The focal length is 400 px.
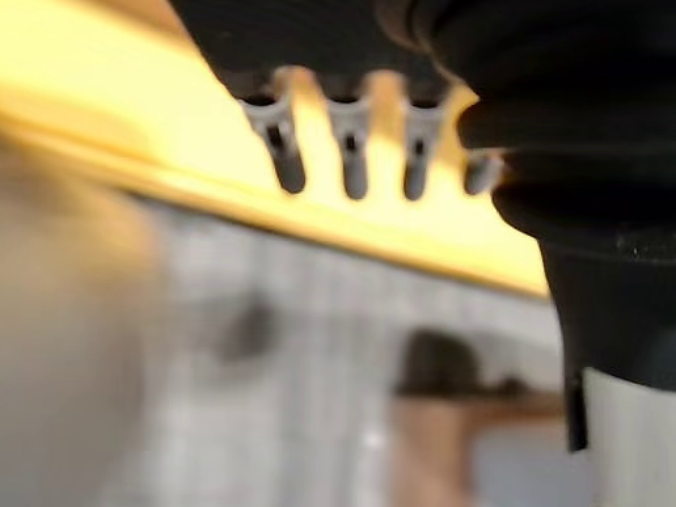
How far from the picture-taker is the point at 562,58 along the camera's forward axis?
2.12 inches

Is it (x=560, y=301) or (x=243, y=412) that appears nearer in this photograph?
(x=560, y=301)

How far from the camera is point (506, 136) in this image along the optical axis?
6.3 centimetres

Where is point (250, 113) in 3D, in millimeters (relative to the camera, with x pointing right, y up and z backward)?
(-33, 54, -158)

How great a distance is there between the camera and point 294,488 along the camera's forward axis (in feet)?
1.952

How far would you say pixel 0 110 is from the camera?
1.183 feet

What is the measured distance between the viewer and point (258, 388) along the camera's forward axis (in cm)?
60.4

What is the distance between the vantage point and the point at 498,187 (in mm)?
81

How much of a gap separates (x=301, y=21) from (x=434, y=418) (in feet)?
1.943

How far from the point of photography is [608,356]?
67 millimetres

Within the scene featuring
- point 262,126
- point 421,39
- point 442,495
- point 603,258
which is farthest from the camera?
point 442,495

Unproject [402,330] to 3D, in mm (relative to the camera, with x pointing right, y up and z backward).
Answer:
(129, -152, -763)

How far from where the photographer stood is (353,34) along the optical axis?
4.27 inches

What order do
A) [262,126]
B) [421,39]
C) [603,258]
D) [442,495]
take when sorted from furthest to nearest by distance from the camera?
[442,495], [262,126], [421,39], [603,258]

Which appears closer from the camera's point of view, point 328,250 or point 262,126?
point 262,126

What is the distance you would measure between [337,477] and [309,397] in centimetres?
13.8

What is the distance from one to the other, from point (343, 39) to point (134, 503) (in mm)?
591

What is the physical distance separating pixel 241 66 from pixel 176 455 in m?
0.555

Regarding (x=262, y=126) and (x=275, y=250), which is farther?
(x=275, y=250)

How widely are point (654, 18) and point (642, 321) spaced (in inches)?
1.64

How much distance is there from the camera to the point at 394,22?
0.275 feet

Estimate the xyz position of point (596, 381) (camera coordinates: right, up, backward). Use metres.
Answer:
(0.050, -0.025, -0.072)

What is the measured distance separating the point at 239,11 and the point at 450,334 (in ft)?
2.645
